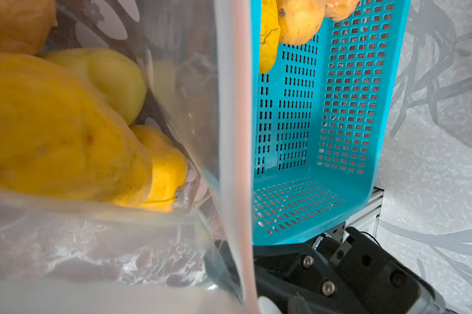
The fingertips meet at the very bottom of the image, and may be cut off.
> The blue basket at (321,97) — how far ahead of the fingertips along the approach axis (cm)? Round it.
Still 34 centimeters.
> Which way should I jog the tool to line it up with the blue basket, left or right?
It's right for the blue basket.
